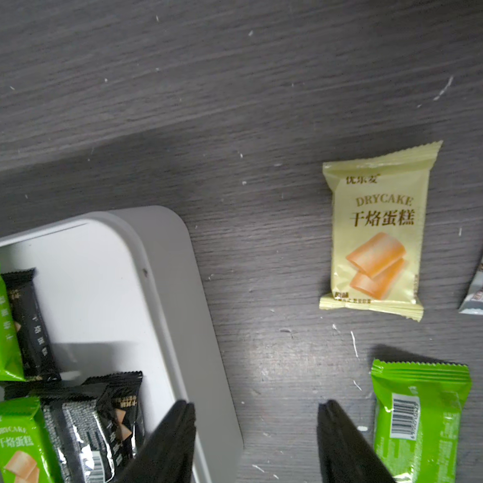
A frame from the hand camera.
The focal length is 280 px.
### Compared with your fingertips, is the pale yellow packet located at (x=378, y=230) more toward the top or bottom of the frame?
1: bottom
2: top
2

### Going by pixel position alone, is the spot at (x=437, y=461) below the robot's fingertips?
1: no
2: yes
2

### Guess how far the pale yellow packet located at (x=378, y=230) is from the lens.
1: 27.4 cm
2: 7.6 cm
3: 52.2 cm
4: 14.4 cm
4

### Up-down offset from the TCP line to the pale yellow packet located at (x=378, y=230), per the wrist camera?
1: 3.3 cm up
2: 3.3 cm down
1

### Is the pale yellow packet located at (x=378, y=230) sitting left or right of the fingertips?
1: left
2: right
2

